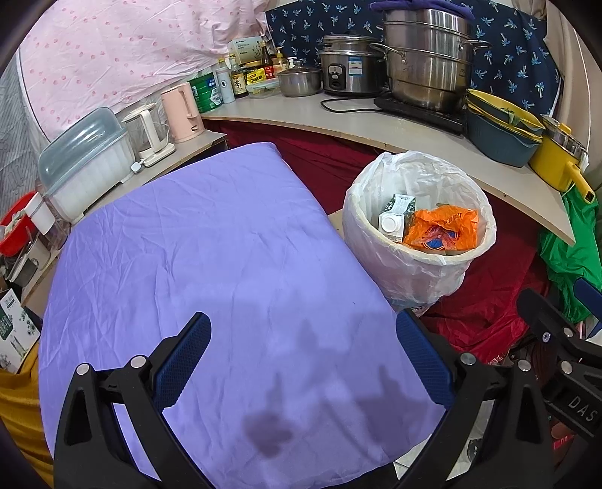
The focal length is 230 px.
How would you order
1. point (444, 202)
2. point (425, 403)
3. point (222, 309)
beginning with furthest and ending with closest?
point (444, 202)
point (222, 309)
point (425, 403)

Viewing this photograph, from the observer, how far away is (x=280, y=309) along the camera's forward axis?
0.860 feet

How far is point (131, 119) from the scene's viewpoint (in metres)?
0.58

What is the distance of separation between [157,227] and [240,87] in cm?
91.1

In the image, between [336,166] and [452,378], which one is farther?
[336,166]

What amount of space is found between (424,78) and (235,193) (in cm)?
56.2

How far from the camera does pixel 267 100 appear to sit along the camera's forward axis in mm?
823

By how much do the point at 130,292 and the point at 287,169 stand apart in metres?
0.38

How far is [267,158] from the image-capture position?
510 mm

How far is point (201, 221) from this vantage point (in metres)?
0.38

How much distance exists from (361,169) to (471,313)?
1.880 feet

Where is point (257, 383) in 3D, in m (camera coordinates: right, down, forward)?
(-0.046, 0.145, 0.205)

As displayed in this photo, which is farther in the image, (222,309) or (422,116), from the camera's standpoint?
(422,116)

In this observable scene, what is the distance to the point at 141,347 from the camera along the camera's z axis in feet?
0.75

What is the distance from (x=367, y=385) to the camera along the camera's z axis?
7.70 inches

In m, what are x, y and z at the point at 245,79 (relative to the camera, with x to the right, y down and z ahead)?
(-0.290, -0.838, 0.938)

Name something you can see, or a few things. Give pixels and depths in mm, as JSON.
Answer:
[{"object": "purple-covered bench", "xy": [211, 271], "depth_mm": 306}]

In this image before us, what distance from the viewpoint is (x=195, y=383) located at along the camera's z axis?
0.665 feet
